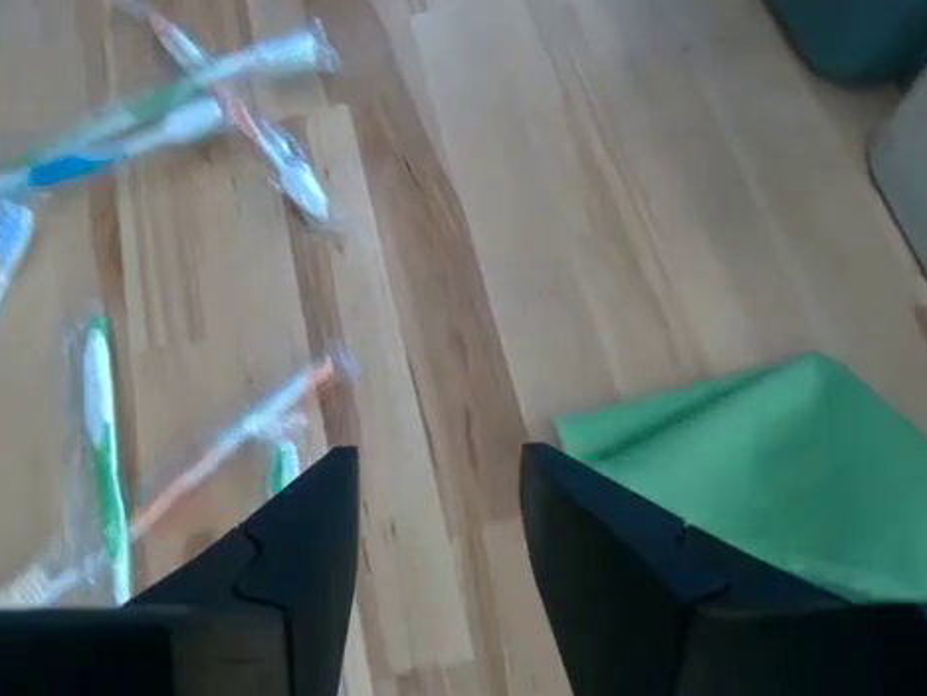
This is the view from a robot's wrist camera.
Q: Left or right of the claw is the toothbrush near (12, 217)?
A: Left, judging by the image.
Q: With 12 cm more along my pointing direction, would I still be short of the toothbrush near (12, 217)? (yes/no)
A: Yes.
